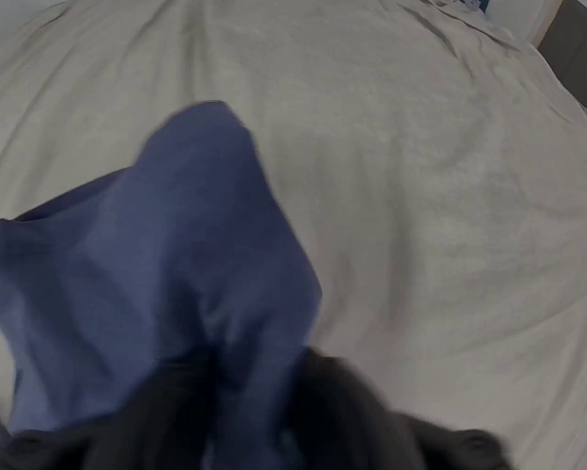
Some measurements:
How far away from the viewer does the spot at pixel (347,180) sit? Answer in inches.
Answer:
5.5
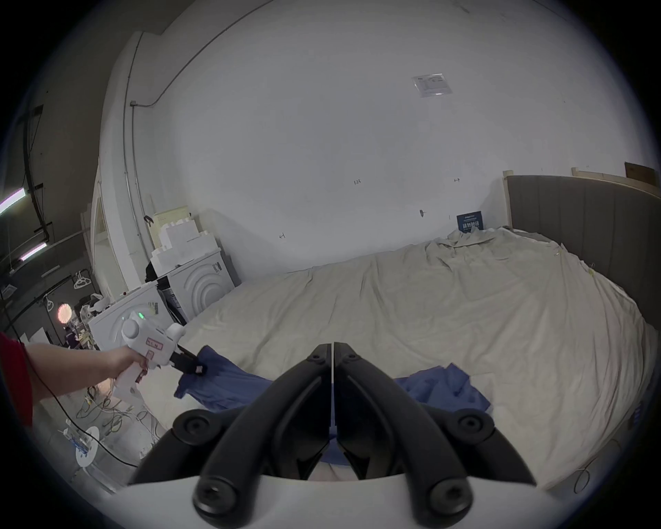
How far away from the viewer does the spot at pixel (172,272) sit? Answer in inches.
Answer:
41.4
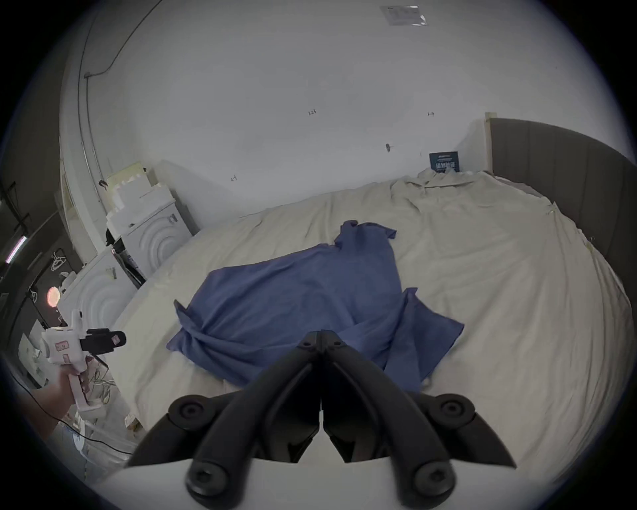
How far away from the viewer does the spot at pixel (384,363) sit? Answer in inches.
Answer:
8.4
